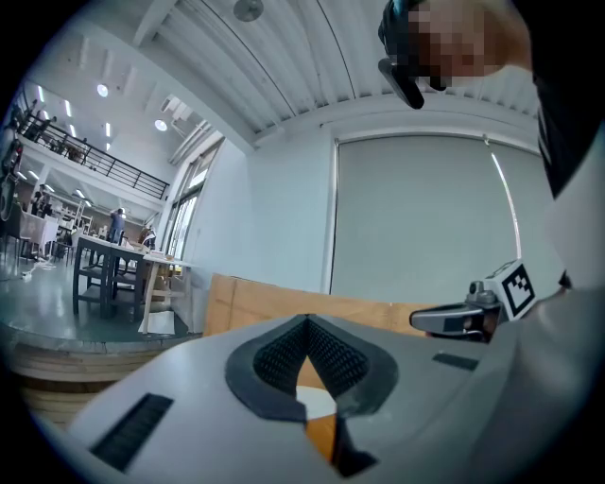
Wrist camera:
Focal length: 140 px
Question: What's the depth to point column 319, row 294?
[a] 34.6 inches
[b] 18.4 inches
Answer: a

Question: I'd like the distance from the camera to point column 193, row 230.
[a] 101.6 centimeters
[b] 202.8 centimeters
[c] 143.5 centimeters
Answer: b

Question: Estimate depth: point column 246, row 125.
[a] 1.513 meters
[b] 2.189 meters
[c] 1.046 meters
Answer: a

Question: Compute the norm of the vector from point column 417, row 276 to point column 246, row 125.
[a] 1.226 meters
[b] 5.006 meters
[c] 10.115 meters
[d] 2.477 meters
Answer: d

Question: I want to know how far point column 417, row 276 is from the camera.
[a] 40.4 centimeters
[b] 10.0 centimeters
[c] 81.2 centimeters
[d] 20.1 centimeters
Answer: c

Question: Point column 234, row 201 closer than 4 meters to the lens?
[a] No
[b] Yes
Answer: b

